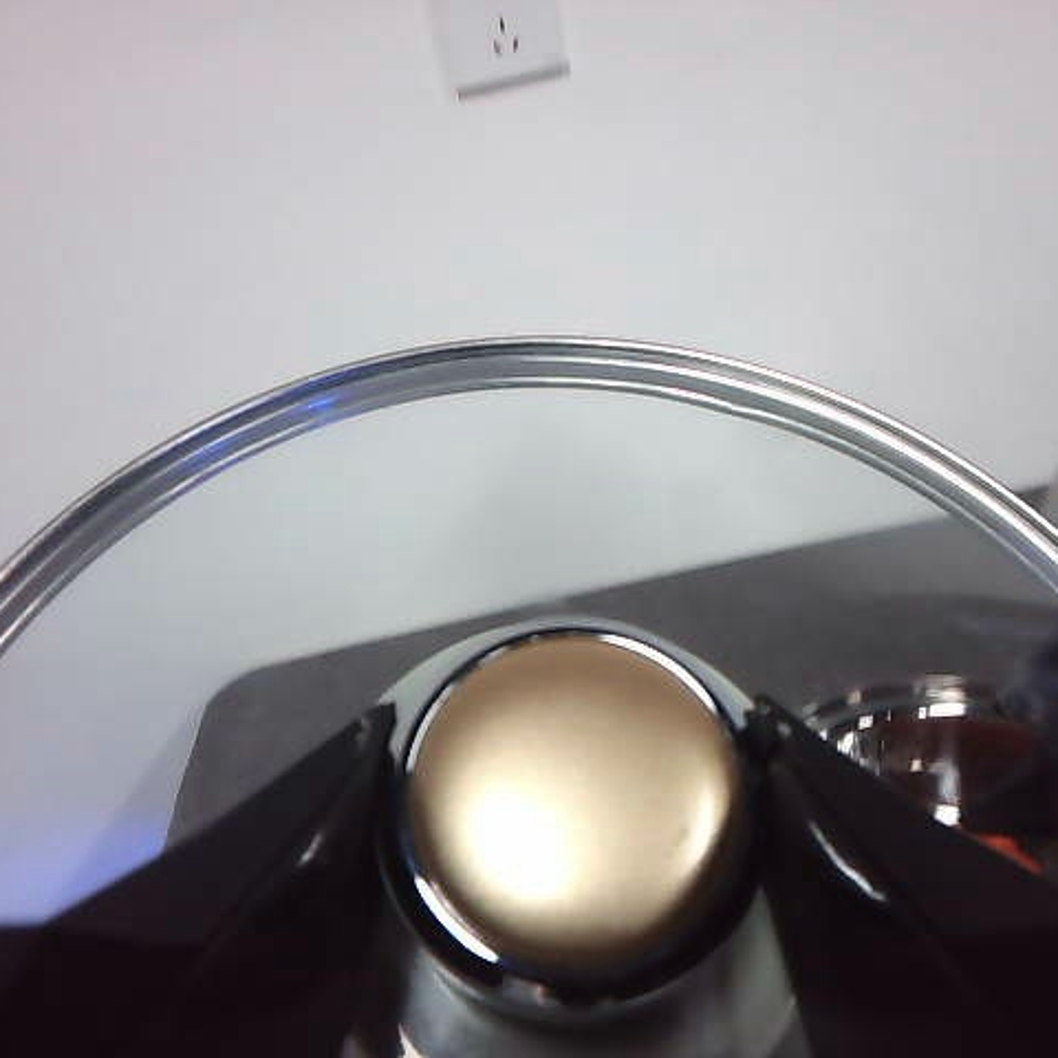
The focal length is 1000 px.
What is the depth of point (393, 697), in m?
0.134
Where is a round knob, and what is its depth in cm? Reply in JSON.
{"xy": [571, 803], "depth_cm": 10.8}
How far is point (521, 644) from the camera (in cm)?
11.7
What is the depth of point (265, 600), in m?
0.898
